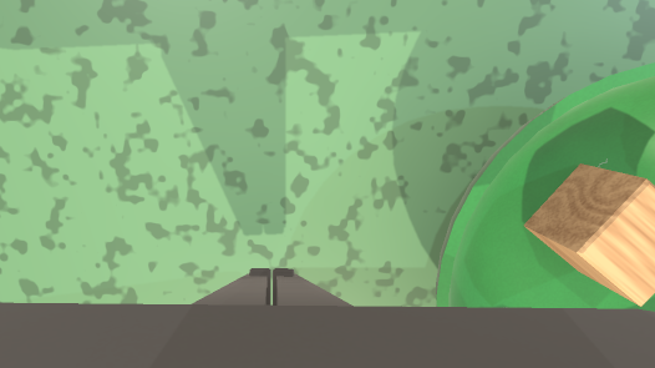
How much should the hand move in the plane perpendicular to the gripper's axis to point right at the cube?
Right 3.2 in / up 0.8 in.

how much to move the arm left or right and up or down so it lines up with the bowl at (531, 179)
Right 2.9 in / up 1.1 in.

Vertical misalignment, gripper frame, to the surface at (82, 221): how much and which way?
Up 0.6 in.

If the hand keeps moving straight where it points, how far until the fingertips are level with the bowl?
0.4 in.

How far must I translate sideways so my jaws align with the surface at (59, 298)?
Left 2.6 in.

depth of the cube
4.2 in.

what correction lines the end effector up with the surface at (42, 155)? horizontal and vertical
Left 2.6 in / up 1.4 in.

